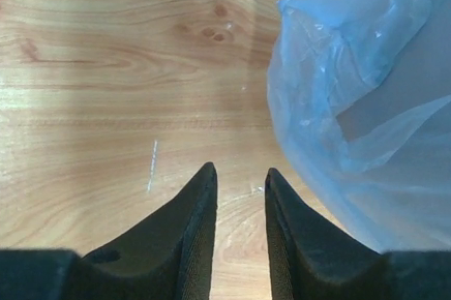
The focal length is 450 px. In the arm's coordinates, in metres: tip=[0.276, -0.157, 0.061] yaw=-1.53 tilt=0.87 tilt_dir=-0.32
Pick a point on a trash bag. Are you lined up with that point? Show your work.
Trash bag: at (404, 24)
Going straight down, the gripper lands at: (193, 153)
Offset right in the picture ≈ 0.094 m
Offset up in the picture ≈ 0.060 m
Picture right, in the arm's axes = (cos(yaw), sin(yaw)) = (cos(-1.53), sin(-1.53)) = (0.041, -0.999)
Picture up, in the arm's axes = (-sin(yaw), cos(yaw)) = (0.999, 0.041)
Move = offset right × picture right + offset up × picture up = 0.094 × (0.041, -0.999) + 0.060 × (0.999, 0.041) = (0.064, -0.091) m
Target = tip + move = (0.276, -0.157) + (0.064, -0.091) = (0.340, -0.248) m
Length of the move = √(0.064² + (-0.091)²) = 0.111 m
Lined up (within 0.02 m)? 0.111 ≥ 0.02, so no
